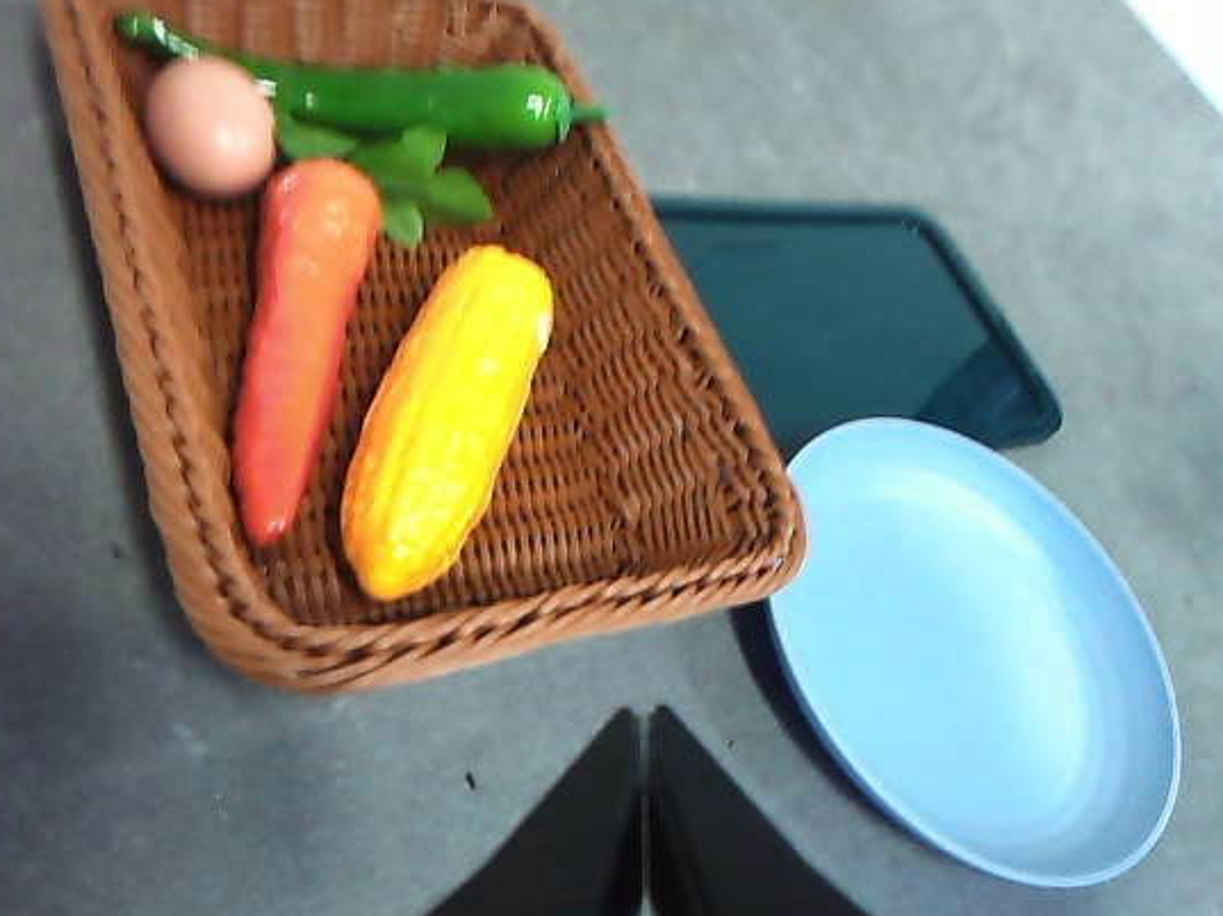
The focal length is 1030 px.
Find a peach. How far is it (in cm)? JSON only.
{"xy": [208, 124], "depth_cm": 35.1}
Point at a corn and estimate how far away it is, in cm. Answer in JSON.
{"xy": [442, 418], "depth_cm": 31.9}
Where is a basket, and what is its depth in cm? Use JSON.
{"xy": [675, 520], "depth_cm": 37.0}
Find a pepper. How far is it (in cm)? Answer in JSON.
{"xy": [413, 99], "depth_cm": 39.9}
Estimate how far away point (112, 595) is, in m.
0.304
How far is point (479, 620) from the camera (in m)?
0.275
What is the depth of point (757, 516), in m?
0.351
